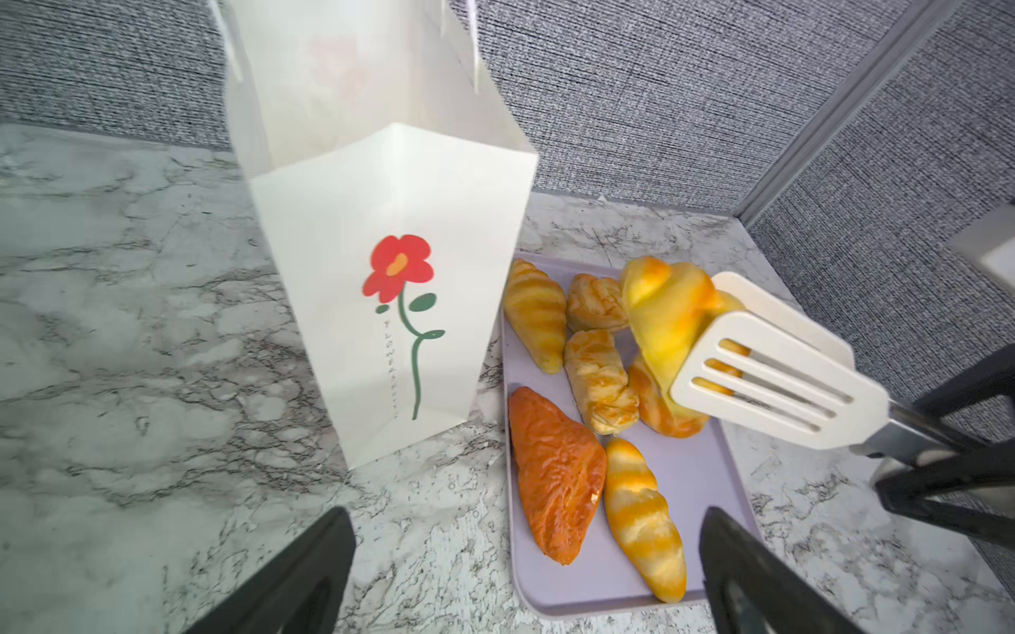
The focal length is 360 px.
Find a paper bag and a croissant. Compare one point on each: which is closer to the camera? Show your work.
Paper bag: pixel (386, 152), depth ≈ 12.7 cm
Croissant: pixel (533, 296), depth ≈ 40.6 cm
Comparison: 12.7 < 40.6
Closer: paper bag
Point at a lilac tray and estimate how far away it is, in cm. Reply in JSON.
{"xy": [593, 586], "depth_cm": 30.8}
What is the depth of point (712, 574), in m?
0.09
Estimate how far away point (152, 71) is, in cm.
41.1
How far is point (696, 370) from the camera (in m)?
0.17
